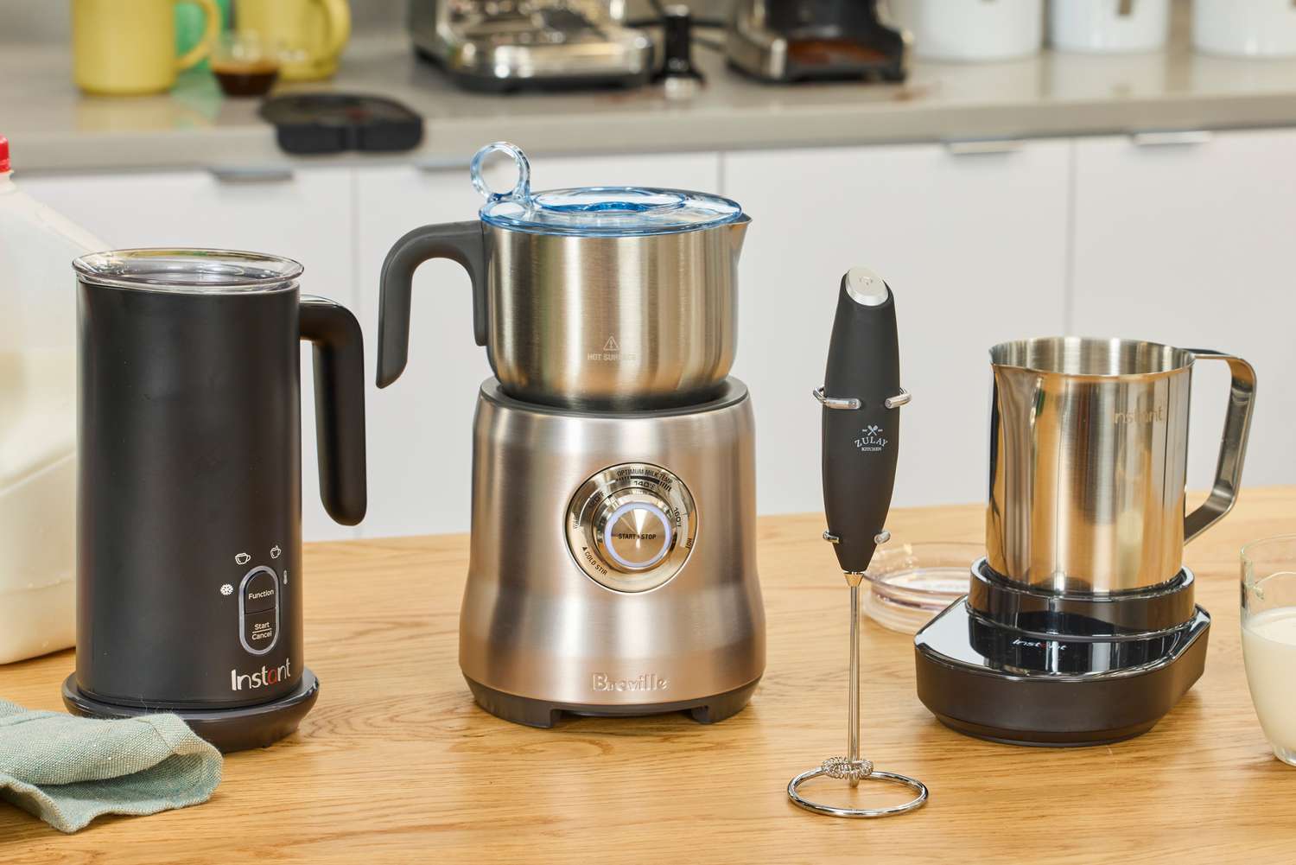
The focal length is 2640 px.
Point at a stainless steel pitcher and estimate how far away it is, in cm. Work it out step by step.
Location: (586, 290)
Edge pixels: (381, 277), (736, 301)
Size in the image = sqrt((736 - 381)**2 + (301 - 277)**2) = 356 px
Physical size ~ 16.6 cm
Depth = focal length * physical size / size in the image = 2640 * 16.6 / 356 = 123.1 cm
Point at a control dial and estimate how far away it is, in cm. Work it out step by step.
Location: (632, 527)
Edge pixels: (578, 564), (686, 488)
Size in the image = sqrt((686 - 578)**2 + (564 - 488)**2) = 132 px
Physical size ~ 6.1 cm
Depth = focal length * physical size / size in the image = 2640 * 6.1 / 132 = 122.0 cm
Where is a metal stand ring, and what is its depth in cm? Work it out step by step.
Location: (858, 810)
Edge pixels: (788, 795), (925, 795)
Size in the image = 925 - 788 = 137 px
Physical size ~ 6.1 cm
Depth = focal length * physical size / size in the image = 2640 * 6.1 / 137 = 117.5 cm
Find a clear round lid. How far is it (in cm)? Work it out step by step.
Location: (595, 206)
Edge pixels: (473, 186), (738, 219)
Size in the image = sqrt((738 - 473)**2 + (219 - 186)**2) = 267 px
Physical size ~ 12.6 cm
Depth = focal length * physical size / size in the image = 2640 * 12.6 / 267 = 124.6 cm
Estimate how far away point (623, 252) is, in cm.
120.9
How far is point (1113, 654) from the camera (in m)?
1.237
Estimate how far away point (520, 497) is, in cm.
123.8
